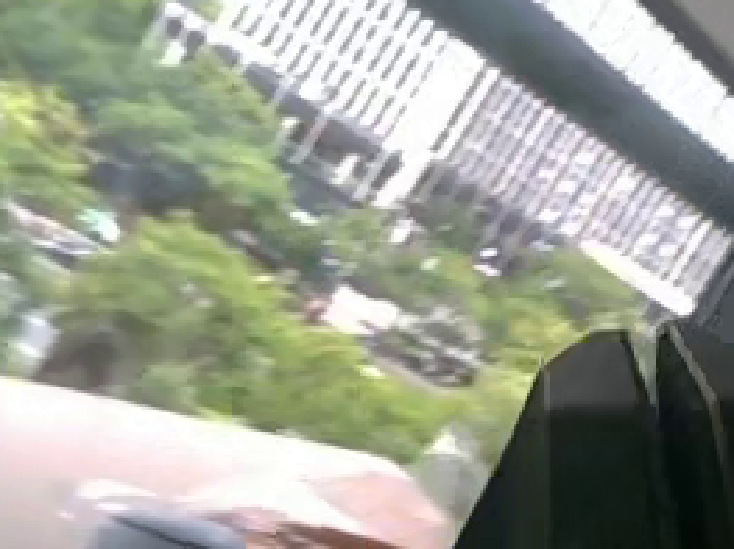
How far is point (x=701, y=419) from me, looking through this camera?
=> 2.8 inches or so.
Between point (x=548, y=427) and point (x=718, y=369), what's the distance?
=> Roughly 0.5 inches.
Any idea how far point (x=699, y=422) is from point (x=297, y=539)?
=> The distance is about 19.2 inches.
I want to know how far point (x=701, y=419) is from point (x=710, y=472).
=> Somewhere around 0.2 inches.
